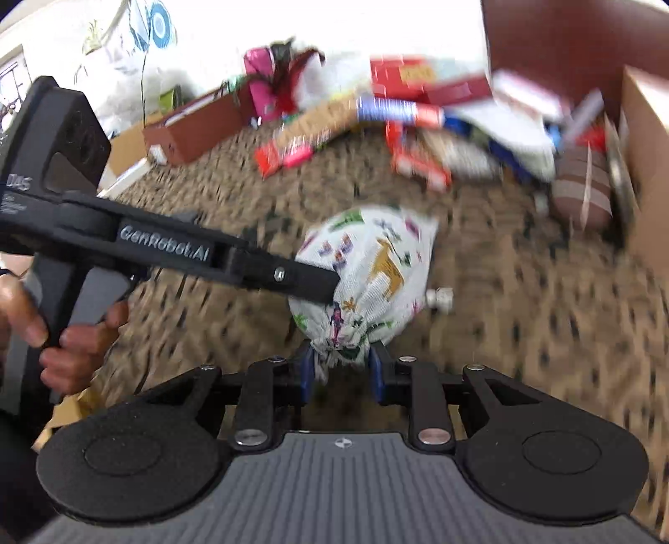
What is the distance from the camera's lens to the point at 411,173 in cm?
33.7

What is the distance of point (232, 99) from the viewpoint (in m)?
0.62

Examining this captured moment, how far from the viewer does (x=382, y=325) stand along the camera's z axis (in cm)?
13.9

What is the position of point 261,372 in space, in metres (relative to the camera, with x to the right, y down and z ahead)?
(-0.024, 0.029, 0.086)

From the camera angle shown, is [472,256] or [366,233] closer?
[366,233]

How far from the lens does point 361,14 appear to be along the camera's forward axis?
437mm

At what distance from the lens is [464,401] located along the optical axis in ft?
0.27

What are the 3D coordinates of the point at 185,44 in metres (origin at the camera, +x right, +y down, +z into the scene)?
(-0.538, -0.767, 0.753)

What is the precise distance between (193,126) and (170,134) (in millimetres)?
57

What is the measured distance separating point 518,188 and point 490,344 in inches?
7.35

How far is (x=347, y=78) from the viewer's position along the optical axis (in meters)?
0.57

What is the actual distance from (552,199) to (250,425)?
0.28 metres

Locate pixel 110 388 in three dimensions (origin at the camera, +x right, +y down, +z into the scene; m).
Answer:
(-0.205, 0.104, 0.205)

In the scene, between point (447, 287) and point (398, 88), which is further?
point (398, 88)

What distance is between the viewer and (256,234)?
0.32m

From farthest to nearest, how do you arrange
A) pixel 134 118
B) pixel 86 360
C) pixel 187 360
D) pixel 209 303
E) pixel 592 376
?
pixel 134 118 > pixel 209 303 > pixel 187 360 > pixel 592 376 > pixel 86 360

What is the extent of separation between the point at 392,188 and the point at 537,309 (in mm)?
198

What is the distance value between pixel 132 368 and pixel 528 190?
0.41 meters

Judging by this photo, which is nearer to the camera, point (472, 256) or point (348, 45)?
point (472, 256)

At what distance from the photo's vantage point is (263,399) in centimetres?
7.2

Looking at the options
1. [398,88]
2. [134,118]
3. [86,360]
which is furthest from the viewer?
[134,118]

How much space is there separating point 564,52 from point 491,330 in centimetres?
41.4

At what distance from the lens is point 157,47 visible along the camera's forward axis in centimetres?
83.4
